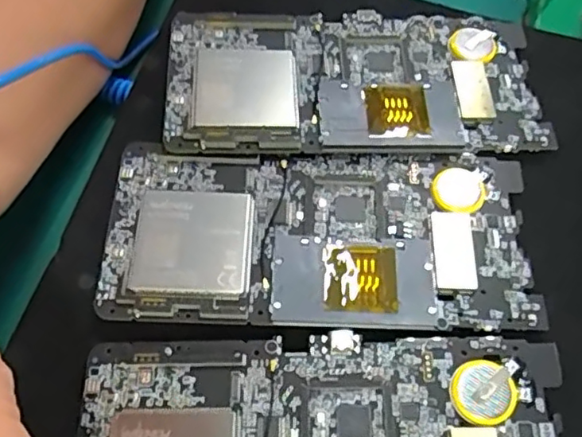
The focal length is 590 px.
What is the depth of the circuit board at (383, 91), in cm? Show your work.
Endpoints: (166, 84), (527, 84)
Physical size ≈ 15.1 cm
Apparent size = 527 − 166 = 361 px
Distance from the camera = focal length × physical size ÷ apparent size = 590 × 15.1 ÷ 361 = 24.7 cm
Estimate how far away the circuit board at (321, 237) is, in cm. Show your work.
Endpoints: (102, 251), (531, 265)
Physical size ≈ 15.8 cm
Apparent size = √((531 − 102)² + (265 − 251)²) = 429 px
Distance from the camera = focal length × physical size ÷ apparent size = 590 × 15.8 ÷ 429 = 21.7 cm
